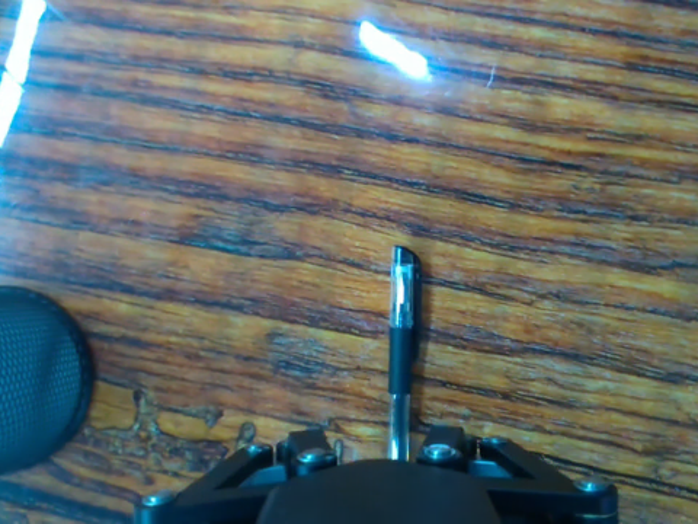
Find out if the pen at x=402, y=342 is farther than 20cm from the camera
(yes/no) Yes.
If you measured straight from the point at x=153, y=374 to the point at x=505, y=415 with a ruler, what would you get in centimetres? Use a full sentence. The distance separating the point at x=153, y=374 and the point at x=505, y=415 is roughly 16.0cm.
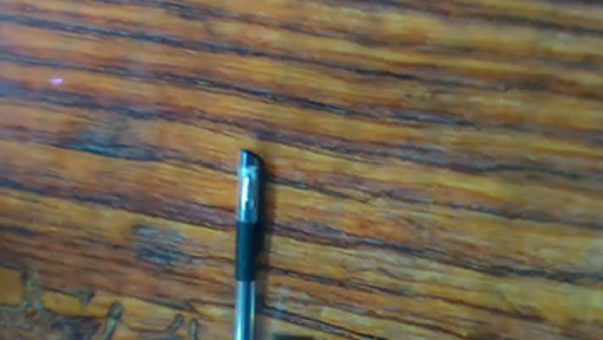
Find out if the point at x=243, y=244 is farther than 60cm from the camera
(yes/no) No.
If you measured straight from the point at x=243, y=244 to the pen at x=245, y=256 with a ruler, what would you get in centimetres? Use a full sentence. The distance separating the point at x=243, y=244 and the pen at x=245, y=256 is roughly 0.6cm.
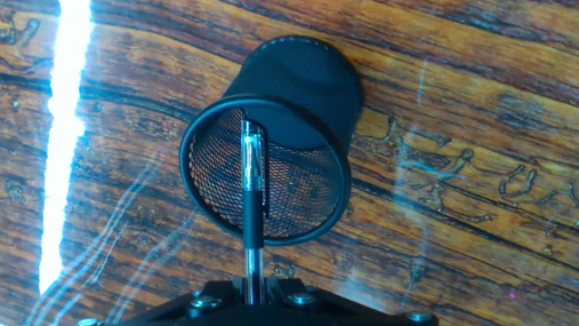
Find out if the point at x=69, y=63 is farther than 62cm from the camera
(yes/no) No.
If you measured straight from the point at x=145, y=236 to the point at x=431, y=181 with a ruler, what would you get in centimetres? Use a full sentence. The distance separating the point at x=145, y=236 and the point at x=431, y=181 is roughly 24.3cm.
